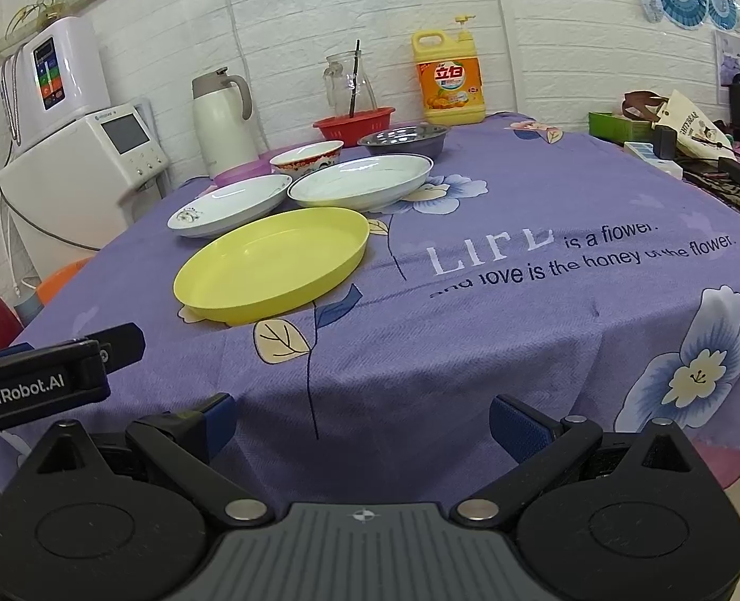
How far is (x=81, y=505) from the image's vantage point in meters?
0.05

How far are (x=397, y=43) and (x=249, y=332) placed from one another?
86.3cm

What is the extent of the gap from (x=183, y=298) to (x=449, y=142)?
1.749ft

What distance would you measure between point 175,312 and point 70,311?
0.20 meters

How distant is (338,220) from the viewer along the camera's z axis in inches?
14.70

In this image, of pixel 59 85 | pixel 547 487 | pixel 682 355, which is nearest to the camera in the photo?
pixel 547 487

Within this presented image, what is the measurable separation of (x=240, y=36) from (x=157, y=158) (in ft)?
1.22

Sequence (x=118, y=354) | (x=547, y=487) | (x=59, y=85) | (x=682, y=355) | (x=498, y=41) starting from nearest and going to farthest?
(x=547, y=487) → (x=118, y=354) → (x=682, y=355) → (x=59, y=85) → (x=498, y=41)

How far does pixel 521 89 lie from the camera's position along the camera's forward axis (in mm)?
858

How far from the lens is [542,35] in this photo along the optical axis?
0.78 meters

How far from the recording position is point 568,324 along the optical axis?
20.2 centimetres

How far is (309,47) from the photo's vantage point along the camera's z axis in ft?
2.64

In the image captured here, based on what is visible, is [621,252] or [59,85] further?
[59,85]

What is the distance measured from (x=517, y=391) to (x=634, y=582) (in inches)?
6.88

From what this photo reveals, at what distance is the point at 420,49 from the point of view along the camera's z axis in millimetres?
739

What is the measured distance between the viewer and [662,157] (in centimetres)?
58.3

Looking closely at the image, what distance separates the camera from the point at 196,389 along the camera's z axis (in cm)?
21.4

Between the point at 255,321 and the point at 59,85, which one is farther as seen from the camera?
the point at 59,85

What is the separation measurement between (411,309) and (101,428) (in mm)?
228

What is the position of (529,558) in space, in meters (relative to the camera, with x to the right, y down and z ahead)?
(0.022, 0.036, 0.043)

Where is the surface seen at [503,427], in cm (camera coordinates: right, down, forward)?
(4.3, 4.1, 11.7)

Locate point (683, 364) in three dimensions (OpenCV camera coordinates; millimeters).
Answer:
(218, 45, 208)

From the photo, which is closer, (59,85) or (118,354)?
(118,354)
